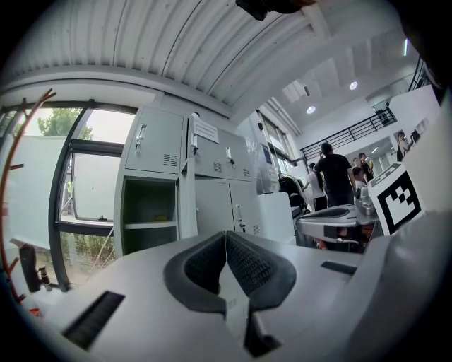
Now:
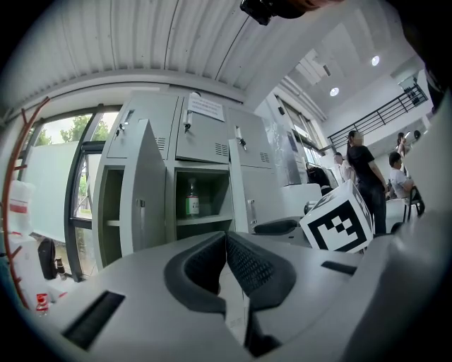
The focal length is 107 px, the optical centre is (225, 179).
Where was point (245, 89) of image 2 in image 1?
[232, 105]
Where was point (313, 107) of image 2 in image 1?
[289, 122]
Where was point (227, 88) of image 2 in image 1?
[216, 103]
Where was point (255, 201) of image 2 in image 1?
[240, 206]
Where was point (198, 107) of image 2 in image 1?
[200, 130]
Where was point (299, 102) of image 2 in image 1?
[277, 117]
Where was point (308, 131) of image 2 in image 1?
[282, 143]
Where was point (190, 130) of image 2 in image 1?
[197, 152]
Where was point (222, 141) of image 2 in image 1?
[218, 160]
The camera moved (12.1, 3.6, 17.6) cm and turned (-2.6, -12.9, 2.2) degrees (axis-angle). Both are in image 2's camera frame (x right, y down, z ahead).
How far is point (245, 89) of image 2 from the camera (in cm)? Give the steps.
Same point in image 1: (232, 105)
Lens distortion: too large to triangulate
Depth ≈ 145.9 cm
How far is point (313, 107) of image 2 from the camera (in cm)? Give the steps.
Same point in image 1: (289, 122)
Lens distortion: too large to triangulate
Depth ≈ 356.6 cm
